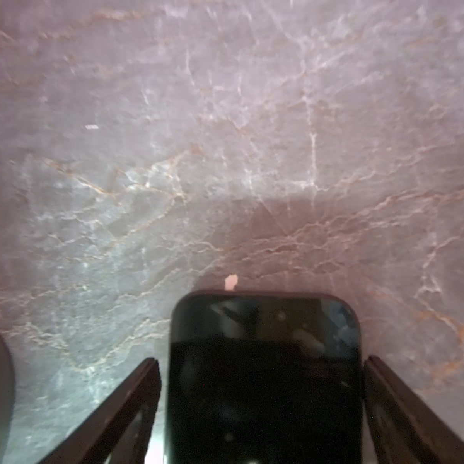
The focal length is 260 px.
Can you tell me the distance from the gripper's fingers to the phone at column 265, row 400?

Something like 1 cm.

